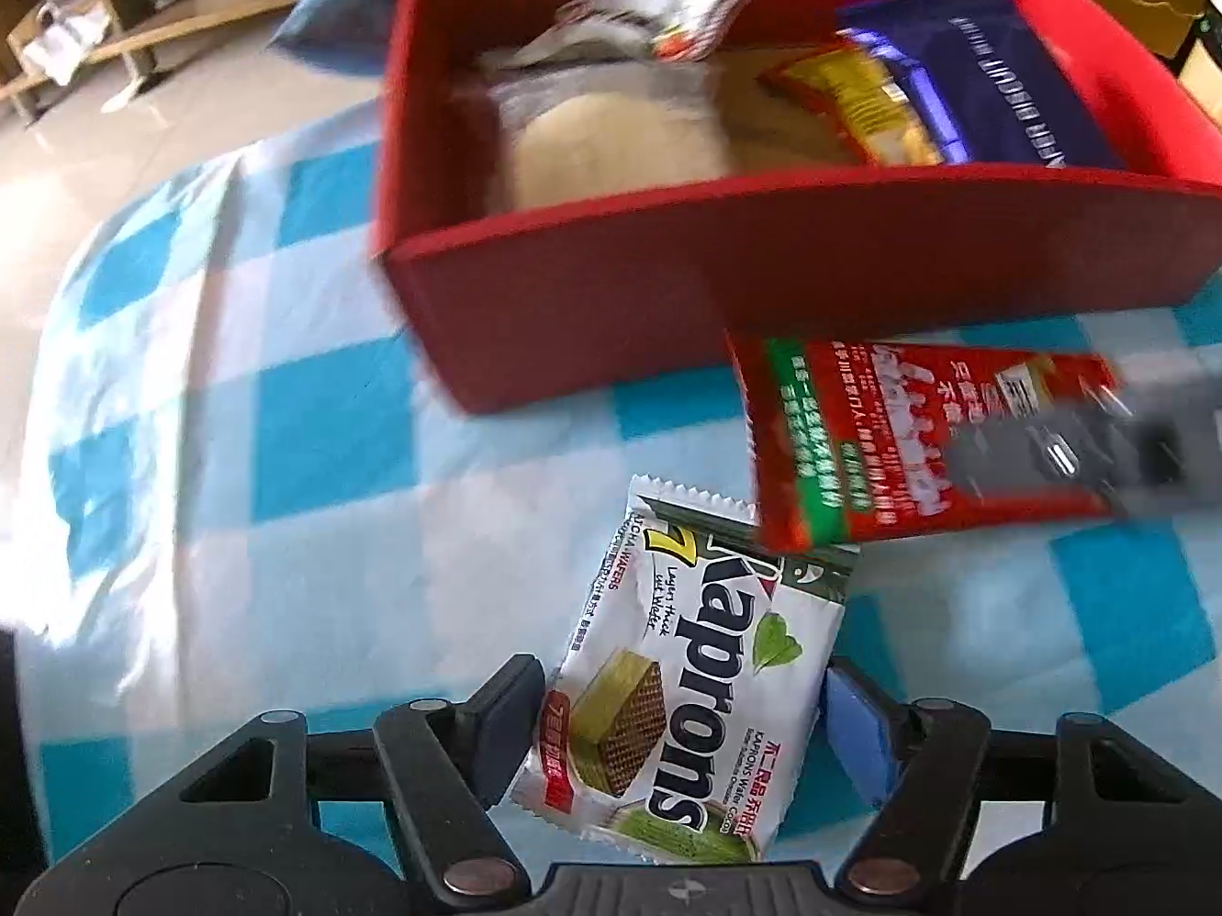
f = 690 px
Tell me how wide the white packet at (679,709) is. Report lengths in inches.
approx. 2.2 inches
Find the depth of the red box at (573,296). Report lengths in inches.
approx. 5.9 inches
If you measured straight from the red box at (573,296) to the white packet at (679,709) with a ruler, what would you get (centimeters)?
approx. 9.5 centimeters
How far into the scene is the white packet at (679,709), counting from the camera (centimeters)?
approx. 14.0 centimeters
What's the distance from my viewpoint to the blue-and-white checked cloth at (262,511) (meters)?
approx. 0.175 meters
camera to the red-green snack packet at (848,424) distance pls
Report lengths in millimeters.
approx. 173 millimeters
